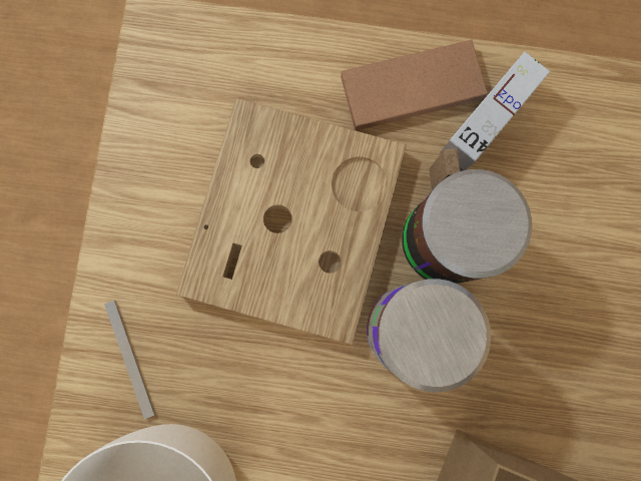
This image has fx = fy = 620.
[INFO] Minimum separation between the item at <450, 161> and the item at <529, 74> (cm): 0.8
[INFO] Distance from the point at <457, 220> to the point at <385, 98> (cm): 15.5
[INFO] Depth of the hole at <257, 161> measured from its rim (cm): 1.0
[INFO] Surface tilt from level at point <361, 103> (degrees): 0
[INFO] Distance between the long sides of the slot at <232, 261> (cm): 0.8
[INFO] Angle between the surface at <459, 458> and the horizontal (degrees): 90
